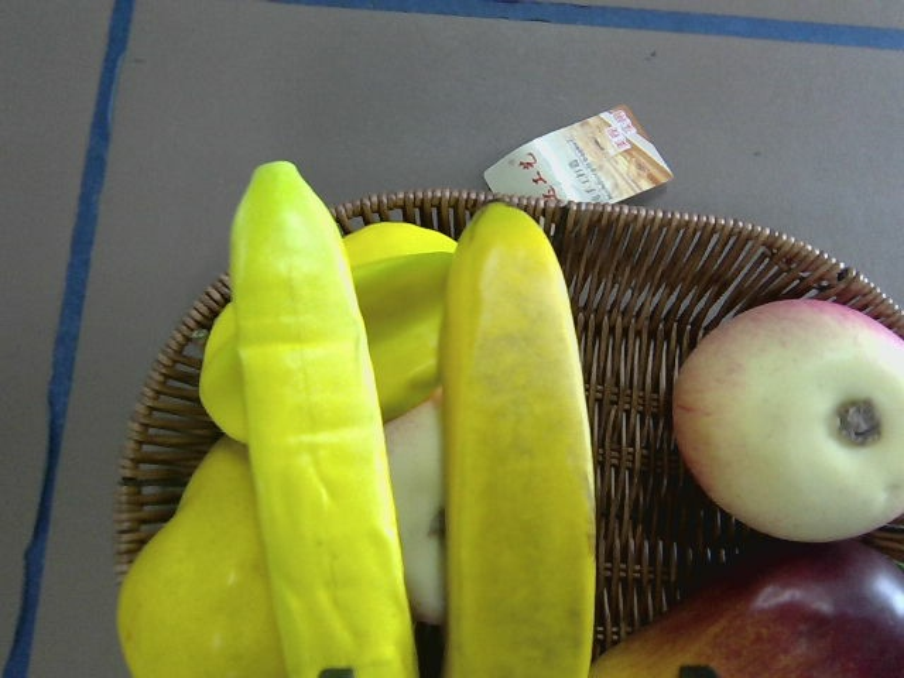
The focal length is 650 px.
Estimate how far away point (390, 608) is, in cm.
16.1
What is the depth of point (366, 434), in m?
0.165
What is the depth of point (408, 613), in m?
0.166
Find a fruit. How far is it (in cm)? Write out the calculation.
Location: (788, 403)
Edges: (788, 301), (788, 538)
Apparent span = 538 - 301 = 237 px
Actual span ≈ 7.8 cm
Distance from the camera = focal length × actual span / apparent span = 650 × 7.8 / 237 = 21.4 cm
